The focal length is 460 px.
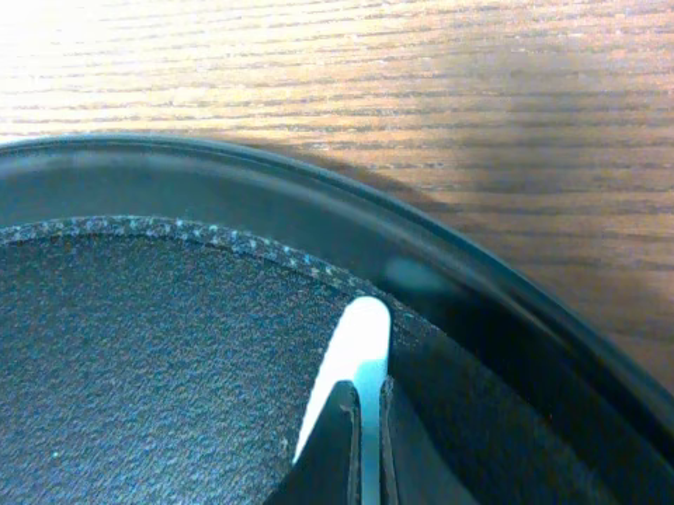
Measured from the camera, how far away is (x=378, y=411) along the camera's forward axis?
0.08 meters

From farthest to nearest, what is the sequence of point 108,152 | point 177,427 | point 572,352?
point 108,152 > point 177,427 > point 572,352

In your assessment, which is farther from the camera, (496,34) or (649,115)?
(496,34)

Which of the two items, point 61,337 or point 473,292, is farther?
point 61,337

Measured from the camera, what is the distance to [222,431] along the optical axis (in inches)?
4.38

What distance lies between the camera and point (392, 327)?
0.11 meters

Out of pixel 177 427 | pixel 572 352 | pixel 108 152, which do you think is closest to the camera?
pixel 572 352

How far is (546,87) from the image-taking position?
0.433 ft

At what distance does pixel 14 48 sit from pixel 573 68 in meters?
0.21

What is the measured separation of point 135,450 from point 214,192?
0.223 ft

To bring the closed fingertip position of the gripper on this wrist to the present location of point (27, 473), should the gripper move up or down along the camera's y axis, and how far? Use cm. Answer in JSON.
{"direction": "down", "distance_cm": 2.0}

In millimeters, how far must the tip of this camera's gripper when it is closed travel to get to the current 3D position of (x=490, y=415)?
28

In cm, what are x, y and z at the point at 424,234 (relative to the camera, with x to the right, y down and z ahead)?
(2.1, -0.4, 10.8)

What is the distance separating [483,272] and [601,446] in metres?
0.04

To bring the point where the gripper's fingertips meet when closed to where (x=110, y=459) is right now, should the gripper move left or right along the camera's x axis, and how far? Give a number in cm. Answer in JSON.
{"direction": "left", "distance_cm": 6.2}

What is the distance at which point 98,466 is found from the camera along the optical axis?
0.376ft

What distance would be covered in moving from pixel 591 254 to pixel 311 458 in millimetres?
85

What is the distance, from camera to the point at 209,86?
0.529 feet

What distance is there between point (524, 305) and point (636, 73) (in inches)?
3.36

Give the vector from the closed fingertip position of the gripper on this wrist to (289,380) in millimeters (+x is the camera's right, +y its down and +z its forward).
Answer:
(-18, -3, 18)

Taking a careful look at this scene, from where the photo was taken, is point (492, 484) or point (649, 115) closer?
point (492, 484)

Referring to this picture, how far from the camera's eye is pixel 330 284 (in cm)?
11.9

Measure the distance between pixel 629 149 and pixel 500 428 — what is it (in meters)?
0.08

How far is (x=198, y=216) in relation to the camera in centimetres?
13.2

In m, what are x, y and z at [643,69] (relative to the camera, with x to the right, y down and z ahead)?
(0.091, -0.055, 0.127)

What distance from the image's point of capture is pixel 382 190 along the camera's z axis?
130mm

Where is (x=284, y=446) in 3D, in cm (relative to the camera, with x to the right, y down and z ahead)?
(-1.2, 4.5, 10.7)
